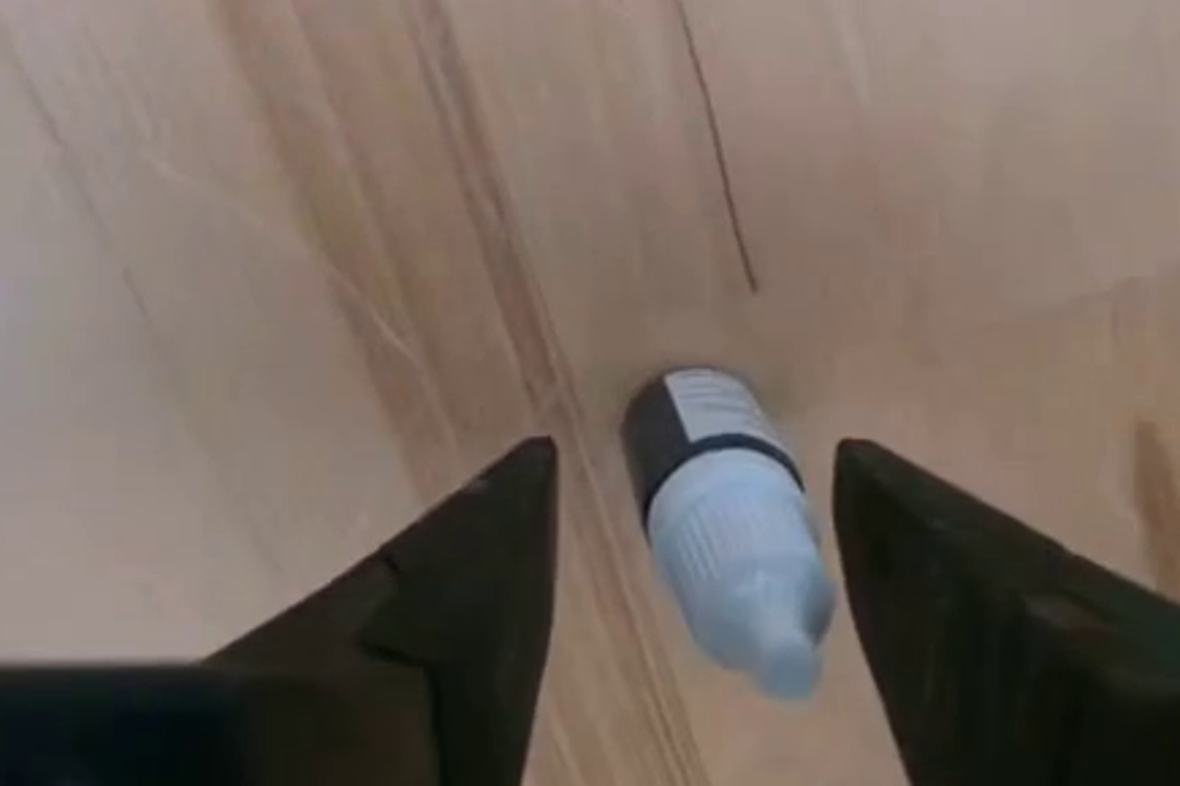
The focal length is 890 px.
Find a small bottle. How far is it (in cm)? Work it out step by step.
Position in the image: (733, 538)
Edges: (657, 559), (811, 512)
Apparent span = sqrt((811 - 657)^2 + (559 - 512)^2) = 161 px
Real span: about 1.8 cm
Distance = focal length * real span / apparent span = 890 * 1.8 / 161 = 10.0 cm
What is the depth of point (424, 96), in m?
0.103
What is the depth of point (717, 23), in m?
0.103
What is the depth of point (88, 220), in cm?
10.3
